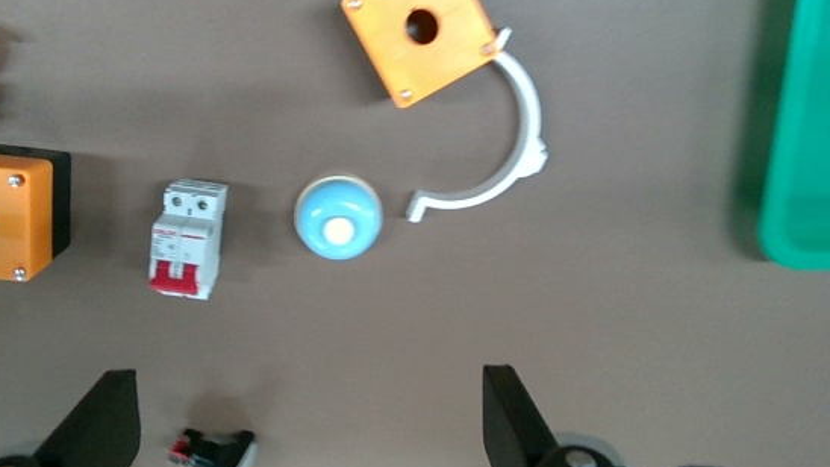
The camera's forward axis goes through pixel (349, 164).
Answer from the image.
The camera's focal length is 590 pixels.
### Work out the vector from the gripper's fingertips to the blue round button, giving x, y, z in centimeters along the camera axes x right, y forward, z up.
(0.2, 24.6, 2.7)

